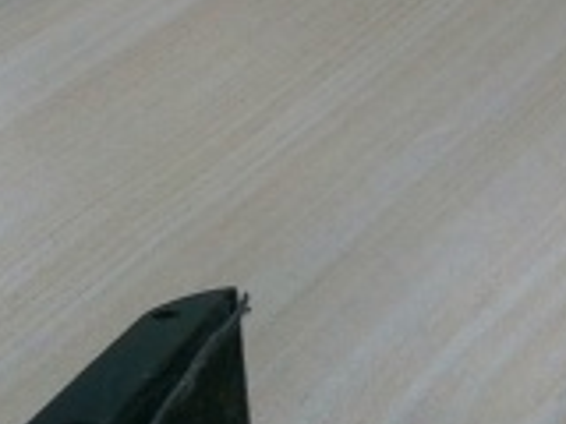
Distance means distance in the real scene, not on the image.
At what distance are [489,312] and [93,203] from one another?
85 millimetres

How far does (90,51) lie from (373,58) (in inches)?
2.65

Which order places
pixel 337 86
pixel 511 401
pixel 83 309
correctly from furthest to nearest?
pixel 337 86, pixel 83 309, pixel 511 401

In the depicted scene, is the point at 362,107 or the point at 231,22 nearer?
the point at 362,107

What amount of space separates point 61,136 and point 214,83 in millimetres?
35

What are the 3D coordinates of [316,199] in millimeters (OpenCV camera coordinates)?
(8, -2, 161)

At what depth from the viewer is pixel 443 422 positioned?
127 millimetres

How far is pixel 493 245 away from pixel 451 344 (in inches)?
0.92

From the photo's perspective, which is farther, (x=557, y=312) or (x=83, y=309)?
(x=83, y=309)

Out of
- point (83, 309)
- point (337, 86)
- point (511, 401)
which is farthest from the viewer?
point (337, 86)

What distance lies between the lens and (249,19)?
0.20 m

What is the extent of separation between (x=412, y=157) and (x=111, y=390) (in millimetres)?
101

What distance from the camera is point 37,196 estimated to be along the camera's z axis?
0.17 m

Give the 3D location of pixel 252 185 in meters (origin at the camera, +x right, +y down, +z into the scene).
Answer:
(-0.005, -0.005, 0.166)

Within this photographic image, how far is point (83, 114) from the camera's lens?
0.19m

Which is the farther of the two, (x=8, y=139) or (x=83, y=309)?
(x=8, y=139)

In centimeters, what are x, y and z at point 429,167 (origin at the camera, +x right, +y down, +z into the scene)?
(3.1, -0.9, 16.1)

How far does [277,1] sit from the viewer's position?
20.1cm

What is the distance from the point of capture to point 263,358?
0.14 m

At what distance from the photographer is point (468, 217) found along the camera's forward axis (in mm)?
151

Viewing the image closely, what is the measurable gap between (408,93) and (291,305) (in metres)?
0.06

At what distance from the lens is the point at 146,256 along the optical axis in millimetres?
160

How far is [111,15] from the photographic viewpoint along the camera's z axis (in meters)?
0.21
